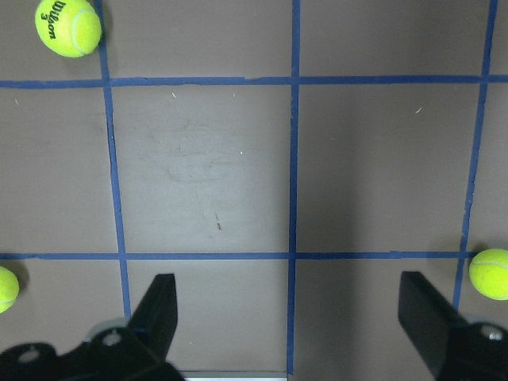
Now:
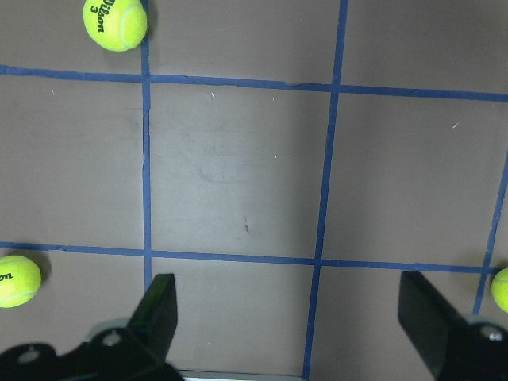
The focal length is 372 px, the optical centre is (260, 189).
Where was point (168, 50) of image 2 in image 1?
[126, 53]
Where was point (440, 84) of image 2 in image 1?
[400, 69]
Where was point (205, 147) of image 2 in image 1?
[171, 147]
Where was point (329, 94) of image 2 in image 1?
[289, 86]
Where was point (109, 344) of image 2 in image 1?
on the gripper
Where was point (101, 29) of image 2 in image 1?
[53, 36]
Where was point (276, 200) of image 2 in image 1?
[246, 196]
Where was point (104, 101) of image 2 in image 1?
[67, 108]
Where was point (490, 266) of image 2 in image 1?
[466, 250]
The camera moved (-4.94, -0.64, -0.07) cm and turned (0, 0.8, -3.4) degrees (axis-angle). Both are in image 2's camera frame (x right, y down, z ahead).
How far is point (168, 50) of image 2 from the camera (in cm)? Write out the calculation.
Same point in image 1: (126, 53)
Lens distortion: small
Corrected for the turn = (126, 53) rotated by (0, -0.8, 3.4) degrees = (128, 44)
Parallax in x = 128 - 168 = -40 px
Pixels from centre = 128 - 260 = -132 px
Depth = (focal length * move right - pixels from centre * move ahead) / parallax = (372 * (-4.94) - (-132) * (-0.07)) / (-40) = (-1837.68 - 9.24) / (-40) = -1846.92 / (-40) = 46.2 cm
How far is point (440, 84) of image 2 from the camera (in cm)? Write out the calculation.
Same point in image 1: (400, 69)
Lens distortion: small
Corrected for the turn = (400, 69) rotated by (0, -0.8, 3.4) degrees = (401, 78)
Parallax in x = 401 - 440 = -39 px
Pixels from centre = 401 - 260 = 141 px
Depth = (focal length * move right - pixels from centre * move ahead) / parallax = (372 * (-4.94) - 141 * (-0.07)) / (-39) = (-1837.68 - (-9.87)) / (-39) = -1827.81 / (-39) = 46.9 cm
